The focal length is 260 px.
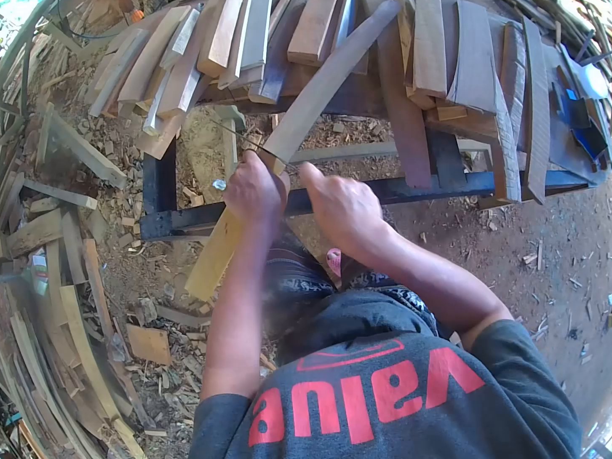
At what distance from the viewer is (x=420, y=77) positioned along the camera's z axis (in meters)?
0.291

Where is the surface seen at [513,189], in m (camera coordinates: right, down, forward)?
(0.310, -0.062, 0.293)

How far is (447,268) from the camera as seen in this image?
26.7 centimetres

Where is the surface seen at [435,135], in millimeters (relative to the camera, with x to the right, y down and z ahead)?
(226, -165, 394)

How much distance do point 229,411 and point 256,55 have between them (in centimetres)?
47.6

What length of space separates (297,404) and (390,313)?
0.744ft

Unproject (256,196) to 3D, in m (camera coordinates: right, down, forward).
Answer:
(-0.065, -0.044, 0.338)

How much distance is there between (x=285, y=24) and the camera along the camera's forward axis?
36.6 cm

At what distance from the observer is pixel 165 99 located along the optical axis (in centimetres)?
32.0

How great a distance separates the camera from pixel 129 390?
3.626 ft

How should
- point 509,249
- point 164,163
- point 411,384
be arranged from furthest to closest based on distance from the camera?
point 509,249, point 164,163, point 411,384

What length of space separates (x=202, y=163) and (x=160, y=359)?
1.044m

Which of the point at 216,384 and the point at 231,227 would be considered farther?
the point at 231,227

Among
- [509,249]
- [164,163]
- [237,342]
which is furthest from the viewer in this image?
[509,249]

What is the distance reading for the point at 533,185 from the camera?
347mm

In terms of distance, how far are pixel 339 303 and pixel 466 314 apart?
0.755 feet

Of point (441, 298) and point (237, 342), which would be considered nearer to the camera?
point (441, 298)

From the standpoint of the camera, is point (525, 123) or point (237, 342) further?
point (525, 123)

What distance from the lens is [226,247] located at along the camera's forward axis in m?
0.379

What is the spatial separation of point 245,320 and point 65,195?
1694mm

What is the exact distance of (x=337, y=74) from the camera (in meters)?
0.352

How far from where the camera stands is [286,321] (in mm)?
521

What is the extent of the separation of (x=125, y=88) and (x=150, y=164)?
16.7 cm
